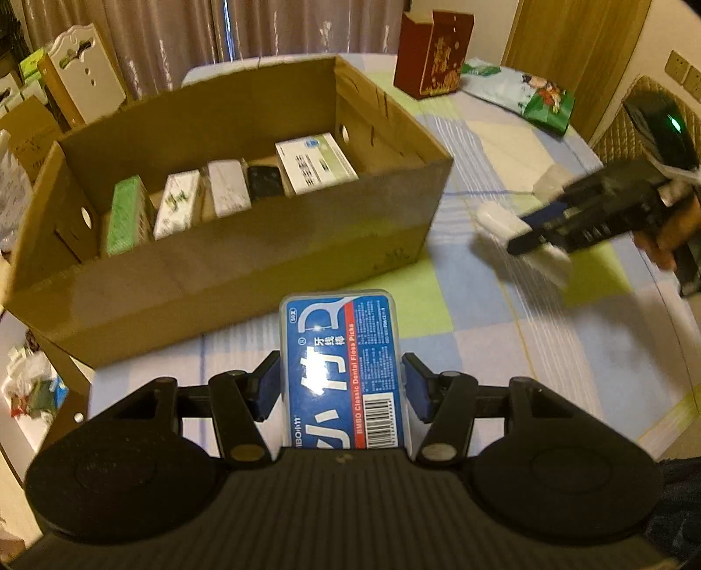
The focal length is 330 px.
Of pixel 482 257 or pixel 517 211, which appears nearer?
pixel 482 257

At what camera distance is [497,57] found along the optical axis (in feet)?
2.174

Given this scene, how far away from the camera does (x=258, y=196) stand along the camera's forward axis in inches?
12.96

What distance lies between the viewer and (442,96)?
1.669 ft

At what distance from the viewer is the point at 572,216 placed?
20.2cm

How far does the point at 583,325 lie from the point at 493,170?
9.52 inches

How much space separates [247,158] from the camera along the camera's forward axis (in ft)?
1.223

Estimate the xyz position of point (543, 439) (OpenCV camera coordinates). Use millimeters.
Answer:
(44, 36, 57)

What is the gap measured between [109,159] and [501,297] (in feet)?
1.466

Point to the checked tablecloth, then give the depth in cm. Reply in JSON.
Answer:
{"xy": [482, 307], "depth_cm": 29.0}

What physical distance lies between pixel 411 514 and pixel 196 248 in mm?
177

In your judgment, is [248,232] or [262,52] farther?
[262,52]

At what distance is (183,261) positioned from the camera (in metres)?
0.181

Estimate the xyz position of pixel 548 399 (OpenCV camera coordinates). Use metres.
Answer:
(0.059, 0.034, 0.076)

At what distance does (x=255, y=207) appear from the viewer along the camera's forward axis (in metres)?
0.174

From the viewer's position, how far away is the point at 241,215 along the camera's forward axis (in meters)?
0.174

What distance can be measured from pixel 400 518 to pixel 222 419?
50 mm

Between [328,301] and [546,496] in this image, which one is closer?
[546,496]
